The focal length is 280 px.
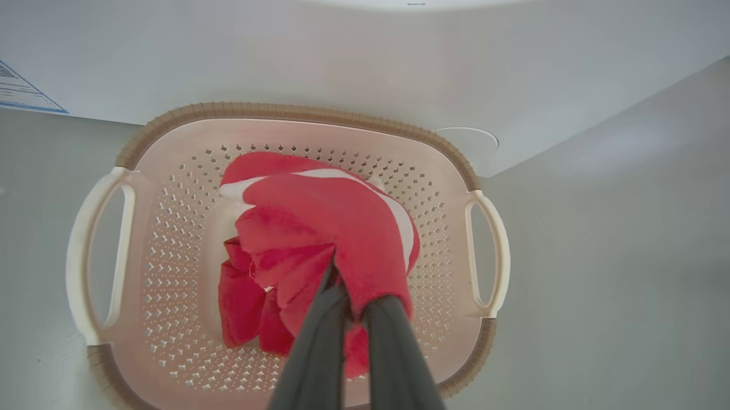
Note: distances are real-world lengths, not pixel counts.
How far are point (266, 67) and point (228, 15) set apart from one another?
49 millimetres

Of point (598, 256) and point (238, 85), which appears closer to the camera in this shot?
point (238, 85)

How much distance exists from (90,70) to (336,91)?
213mm

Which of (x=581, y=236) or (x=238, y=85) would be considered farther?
(x=581, y=236)

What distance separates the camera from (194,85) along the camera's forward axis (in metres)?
0.25

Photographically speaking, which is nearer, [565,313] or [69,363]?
[69,363]

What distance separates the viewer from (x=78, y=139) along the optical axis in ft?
1.02

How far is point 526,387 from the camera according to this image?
419 millimetres

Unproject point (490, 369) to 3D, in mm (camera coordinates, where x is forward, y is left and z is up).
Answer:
(409, -184, -222)

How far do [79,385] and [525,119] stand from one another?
54.8 centimetres

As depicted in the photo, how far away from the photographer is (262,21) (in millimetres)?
185

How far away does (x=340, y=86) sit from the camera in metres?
0.25

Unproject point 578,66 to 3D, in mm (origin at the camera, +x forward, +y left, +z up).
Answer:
(217, -171, 125)

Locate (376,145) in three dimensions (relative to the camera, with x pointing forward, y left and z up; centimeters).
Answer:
(27.1, -1.0, 7.3)

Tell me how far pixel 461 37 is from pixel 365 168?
0.469 feet

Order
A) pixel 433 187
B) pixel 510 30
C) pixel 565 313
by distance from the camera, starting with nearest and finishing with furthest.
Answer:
pixel 510 30
pixel 433 187
pixel 565 313

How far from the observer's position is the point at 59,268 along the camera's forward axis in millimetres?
287

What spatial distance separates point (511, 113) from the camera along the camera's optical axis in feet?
0.93

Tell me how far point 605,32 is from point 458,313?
234 millimetres

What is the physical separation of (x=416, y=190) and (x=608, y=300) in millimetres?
496

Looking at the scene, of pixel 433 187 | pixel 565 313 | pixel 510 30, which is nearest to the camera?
pixel 510 30

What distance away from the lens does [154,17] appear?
17.9cm

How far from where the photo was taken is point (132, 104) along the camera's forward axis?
10.87 inches
